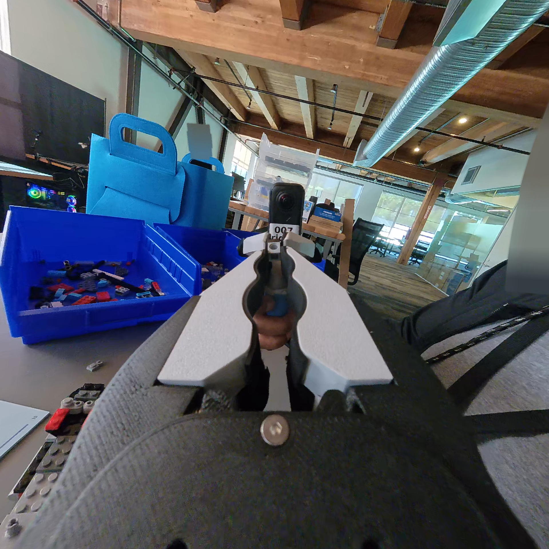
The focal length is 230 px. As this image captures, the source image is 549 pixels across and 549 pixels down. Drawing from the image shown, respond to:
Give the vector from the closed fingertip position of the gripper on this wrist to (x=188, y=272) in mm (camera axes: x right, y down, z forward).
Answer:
(-148, 13, 243)

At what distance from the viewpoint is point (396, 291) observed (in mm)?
4390

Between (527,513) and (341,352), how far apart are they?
188 millimetres

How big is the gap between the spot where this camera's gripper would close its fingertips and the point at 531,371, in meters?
0.237

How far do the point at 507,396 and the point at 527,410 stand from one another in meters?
0.017

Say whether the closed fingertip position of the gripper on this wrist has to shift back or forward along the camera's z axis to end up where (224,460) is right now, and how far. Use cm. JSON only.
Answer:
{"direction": "back", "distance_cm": 10.7}

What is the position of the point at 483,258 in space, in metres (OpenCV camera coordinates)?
(4.083, -0.305, 4.502)

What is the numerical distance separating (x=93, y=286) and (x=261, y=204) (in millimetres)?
1487

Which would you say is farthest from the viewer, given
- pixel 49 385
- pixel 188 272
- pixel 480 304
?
pixel 188 272

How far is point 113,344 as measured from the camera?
0.309 meters

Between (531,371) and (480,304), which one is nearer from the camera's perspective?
(531,371)

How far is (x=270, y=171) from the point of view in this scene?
68.30 inches

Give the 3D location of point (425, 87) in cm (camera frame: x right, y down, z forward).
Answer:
(155.0, -191.5, 235.7)

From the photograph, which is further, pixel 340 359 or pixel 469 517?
pixel 340 359

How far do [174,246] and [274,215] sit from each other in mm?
237

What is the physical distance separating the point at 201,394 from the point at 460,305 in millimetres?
377

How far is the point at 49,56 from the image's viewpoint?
9.927 ft

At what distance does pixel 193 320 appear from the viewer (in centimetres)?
8.3

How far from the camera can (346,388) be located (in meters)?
0.063

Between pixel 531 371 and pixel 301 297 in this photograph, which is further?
pixel 531 371

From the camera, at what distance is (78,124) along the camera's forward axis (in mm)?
3465

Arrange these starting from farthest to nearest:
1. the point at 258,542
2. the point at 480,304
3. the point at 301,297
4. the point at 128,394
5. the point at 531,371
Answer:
the point at 480,304
the point at 531,371
the point at 301,297
the point at 128,394
the point at 258,542

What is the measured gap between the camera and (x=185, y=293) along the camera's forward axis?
39.9cm

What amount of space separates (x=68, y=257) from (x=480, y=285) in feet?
2.363

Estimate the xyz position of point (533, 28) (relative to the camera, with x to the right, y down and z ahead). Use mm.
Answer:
(2379, -2258, 2114)

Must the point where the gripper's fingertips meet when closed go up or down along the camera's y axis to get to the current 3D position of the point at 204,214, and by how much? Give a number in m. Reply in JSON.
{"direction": "up", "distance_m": 0.157}

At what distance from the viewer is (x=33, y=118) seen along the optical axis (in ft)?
9.759
